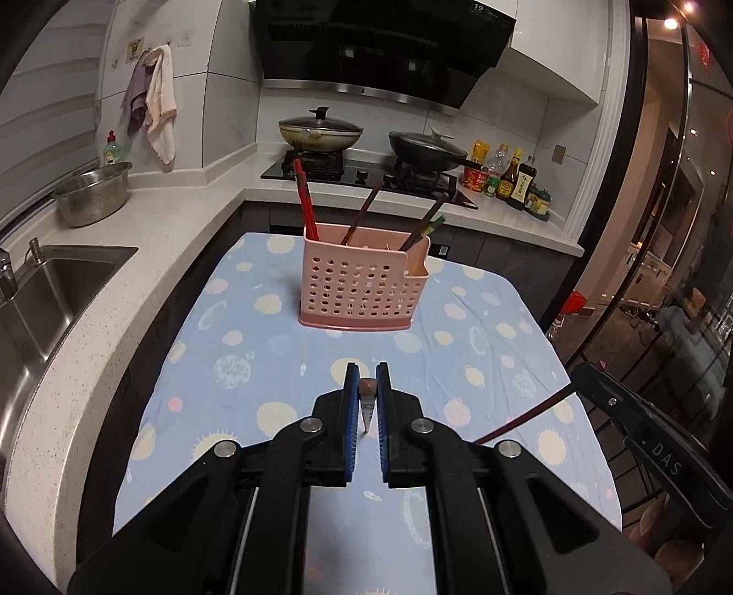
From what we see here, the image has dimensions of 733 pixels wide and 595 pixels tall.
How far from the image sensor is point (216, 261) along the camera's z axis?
579 mm

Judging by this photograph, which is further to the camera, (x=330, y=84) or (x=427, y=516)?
(x=330, y=84)

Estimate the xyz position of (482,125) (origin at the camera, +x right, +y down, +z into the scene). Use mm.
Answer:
(578, -864, 1144)

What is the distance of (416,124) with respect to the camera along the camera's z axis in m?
1.14

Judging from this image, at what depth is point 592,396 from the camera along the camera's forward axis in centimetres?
12.3

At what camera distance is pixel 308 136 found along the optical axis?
816 millimetres

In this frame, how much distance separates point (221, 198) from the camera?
24.83 inches

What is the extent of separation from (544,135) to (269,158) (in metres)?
1.41

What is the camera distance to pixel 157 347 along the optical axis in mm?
368

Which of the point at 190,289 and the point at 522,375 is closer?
the point at 522,375

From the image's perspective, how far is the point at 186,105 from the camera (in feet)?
1.76

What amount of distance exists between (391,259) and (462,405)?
224mm

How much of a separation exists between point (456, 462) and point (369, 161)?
134.5 centimetres

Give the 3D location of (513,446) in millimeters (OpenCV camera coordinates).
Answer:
(44, 45, 68)

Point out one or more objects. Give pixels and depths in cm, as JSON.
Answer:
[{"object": "thin chopstick", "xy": [368, 402], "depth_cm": 13.2}]

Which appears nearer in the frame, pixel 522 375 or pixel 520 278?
pixel 522 375

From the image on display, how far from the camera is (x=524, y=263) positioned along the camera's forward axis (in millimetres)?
980

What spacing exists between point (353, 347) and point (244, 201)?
59.7cm
